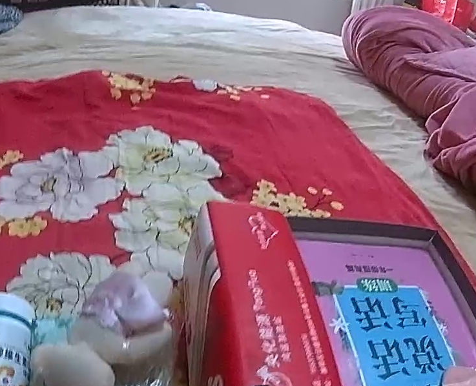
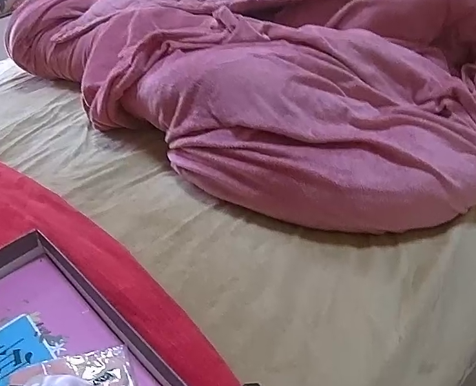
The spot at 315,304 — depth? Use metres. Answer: 0.309
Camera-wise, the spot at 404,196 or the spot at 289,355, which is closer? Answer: spot at 289,355
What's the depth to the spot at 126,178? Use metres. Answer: 0.487
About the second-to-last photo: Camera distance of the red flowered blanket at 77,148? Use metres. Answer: 0.506
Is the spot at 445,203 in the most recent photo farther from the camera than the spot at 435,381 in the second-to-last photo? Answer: Yes
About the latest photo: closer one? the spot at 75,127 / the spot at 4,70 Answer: spot at 75,127
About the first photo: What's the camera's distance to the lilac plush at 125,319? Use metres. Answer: 0.213
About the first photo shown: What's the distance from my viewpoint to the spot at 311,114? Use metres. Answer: 0.721
